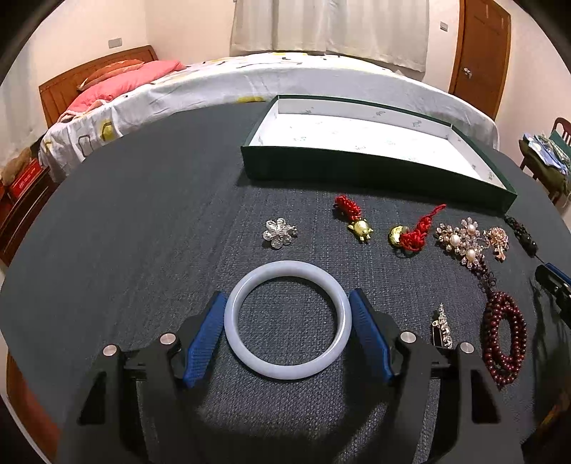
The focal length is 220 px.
[request] Looking at the picture, what's the actual width of the silver flower brooch located at (x=279, y=231)? Use cm. Format: JSON
[reply] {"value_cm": 2.1}
[request] How far into the scene is the rhinestone clip located at (x=441, y=331), counting from the camera? Use cm. Format: JSON
[reply] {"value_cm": 9.8}
[request] Measure the straight-line distance from the rhinestone clip located at (x=441, y=331) to the silver flower brooch located at (x=279, y=231). Use cm. Format: JSON
[reply] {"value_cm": 12.5}
